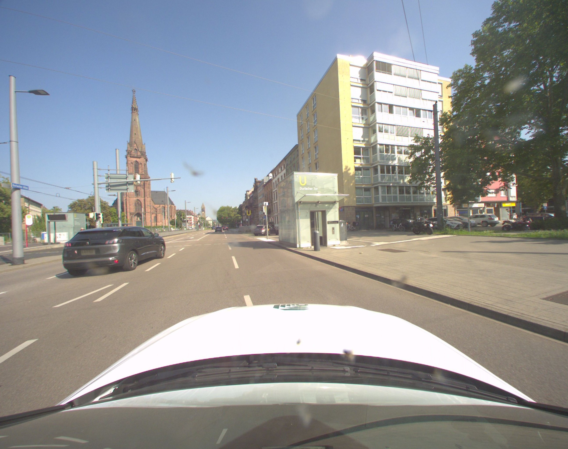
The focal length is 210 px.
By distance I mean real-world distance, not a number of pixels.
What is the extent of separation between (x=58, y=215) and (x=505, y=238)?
47.0 m

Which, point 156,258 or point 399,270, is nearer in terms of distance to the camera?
point 399,270

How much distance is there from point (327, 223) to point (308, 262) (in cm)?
461

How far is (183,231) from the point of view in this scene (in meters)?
52.7

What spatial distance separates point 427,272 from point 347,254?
382cm

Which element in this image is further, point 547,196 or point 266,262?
point 547,196

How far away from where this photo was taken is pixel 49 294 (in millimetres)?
5458

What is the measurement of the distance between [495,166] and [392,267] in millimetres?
23283

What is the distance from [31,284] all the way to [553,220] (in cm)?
3126

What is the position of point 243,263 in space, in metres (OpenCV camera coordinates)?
(-1.82, 1.64, 8.75)

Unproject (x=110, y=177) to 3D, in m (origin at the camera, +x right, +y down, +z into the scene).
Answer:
(-14.58, -3.71, 17.44)

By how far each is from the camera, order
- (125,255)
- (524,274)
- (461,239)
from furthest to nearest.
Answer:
(461,239), (125,255), (524,274)

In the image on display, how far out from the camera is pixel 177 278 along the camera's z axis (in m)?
6.56

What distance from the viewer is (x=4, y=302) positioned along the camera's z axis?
521 cm

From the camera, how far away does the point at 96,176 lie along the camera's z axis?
55.8ft

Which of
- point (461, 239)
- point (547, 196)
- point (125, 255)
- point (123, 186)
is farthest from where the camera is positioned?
point (547, 196)

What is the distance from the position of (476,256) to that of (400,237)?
8302mm

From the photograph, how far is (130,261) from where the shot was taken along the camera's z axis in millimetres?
7490

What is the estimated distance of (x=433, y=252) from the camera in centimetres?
956

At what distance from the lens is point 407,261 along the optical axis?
7666 mm

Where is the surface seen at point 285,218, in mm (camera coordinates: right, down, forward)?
(-136, -327, 13655)

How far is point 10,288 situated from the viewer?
21.2 feet

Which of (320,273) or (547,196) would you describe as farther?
(547,196)
